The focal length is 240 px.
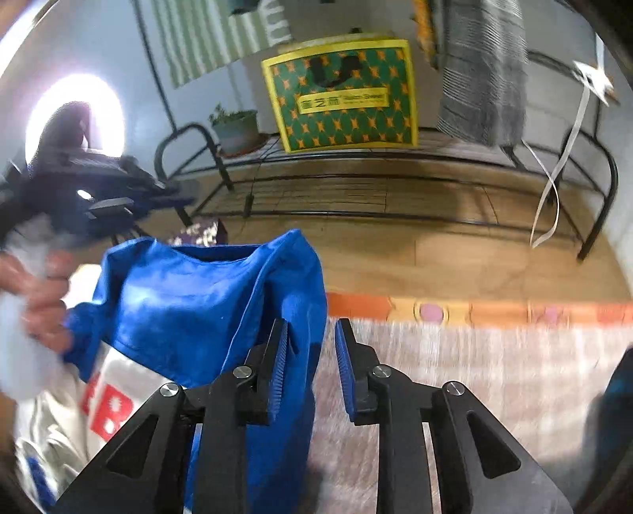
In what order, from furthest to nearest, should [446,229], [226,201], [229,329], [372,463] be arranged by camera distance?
[226,201], [446,229], [229,329], [372,463]

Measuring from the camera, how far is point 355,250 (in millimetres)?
669

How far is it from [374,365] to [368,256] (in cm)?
58.4

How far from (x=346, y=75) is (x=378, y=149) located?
199mm

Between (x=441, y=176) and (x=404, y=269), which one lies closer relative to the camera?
(x=404, y=269)

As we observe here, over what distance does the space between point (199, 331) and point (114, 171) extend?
126mm

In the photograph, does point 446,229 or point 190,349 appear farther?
point 446,229

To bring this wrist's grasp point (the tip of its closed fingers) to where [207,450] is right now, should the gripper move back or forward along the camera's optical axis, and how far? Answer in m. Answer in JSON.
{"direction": "back", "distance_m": 0.088}

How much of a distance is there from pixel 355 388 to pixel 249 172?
114.1 centimetres

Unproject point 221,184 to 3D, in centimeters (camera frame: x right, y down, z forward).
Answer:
(-42.0, -36.3, 102.7)

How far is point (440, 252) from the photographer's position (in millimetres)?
601

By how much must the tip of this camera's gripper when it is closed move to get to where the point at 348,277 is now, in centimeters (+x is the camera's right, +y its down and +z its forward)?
(9.1, 0.2, 49.4)

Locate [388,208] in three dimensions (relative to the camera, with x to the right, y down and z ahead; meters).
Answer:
(0.242, -0.174, 0.736)

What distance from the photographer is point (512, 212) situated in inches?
24.01

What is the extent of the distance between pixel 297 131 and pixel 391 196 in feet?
1.291

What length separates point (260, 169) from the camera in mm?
1056

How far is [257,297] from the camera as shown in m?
0.155

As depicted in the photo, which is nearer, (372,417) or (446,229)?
(372,417)

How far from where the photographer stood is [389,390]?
0.065 m

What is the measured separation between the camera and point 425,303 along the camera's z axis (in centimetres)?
16.5

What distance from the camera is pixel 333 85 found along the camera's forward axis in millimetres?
418

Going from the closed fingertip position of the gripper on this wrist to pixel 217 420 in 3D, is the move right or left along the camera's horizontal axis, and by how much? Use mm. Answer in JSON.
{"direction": "left", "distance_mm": 26}

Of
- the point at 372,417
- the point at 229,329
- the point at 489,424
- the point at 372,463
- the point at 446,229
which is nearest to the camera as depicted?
the point at 489,424

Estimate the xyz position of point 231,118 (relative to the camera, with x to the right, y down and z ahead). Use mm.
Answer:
(-251, -447, 629)

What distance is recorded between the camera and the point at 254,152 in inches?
26.43

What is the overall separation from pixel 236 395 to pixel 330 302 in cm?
12.7

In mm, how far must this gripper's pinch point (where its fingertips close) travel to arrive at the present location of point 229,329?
61
